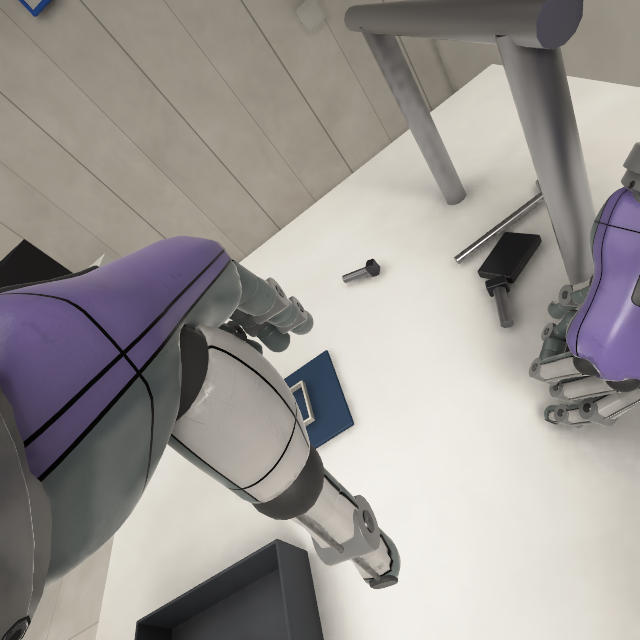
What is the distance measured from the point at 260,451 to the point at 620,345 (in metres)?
0.216

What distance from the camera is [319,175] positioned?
8.391 ft

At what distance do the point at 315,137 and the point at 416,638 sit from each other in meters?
2.513

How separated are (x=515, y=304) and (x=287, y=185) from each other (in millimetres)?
2346

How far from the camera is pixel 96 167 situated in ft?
7.403

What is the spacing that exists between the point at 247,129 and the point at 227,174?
28.5cm

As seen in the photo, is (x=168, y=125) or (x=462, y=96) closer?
(x=462, y=96)

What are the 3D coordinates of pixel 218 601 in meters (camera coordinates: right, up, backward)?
(-0.097, -0.268, -0.383)

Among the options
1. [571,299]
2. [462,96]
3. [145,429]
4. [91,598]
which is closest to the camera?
[145,429]

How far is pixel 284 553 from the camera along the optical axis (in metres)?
0.337

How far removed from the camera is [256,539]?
1.336 ft

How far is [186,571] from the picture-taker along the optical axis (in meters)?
0.435

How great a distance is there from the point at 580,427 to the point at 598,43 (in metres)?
1.536

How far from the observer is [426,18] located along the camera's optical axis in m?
0.282

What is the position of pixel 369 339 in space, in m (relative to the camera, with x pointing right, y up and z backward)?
(0.060, -0.023, -0.484)

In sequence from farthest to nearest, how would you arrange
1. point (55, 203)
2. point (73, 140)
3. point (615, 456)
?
point (55, 203), point (73, 140), point (615, 456)

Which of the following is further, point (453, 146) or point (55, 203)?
point (55, 203)

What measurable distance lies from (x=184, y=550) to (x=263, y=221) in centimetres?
239.3

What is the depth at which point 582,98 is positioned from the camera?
0.522 metres

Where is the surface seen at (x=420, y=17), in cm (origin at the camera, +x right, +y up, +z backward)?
(7.3, 21.8, -29.0)

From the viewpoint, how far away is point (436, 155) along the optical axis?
494mm

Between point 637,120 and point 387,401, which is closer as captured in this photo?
point 387,401

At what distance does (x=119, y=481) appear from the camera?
0.208 ft
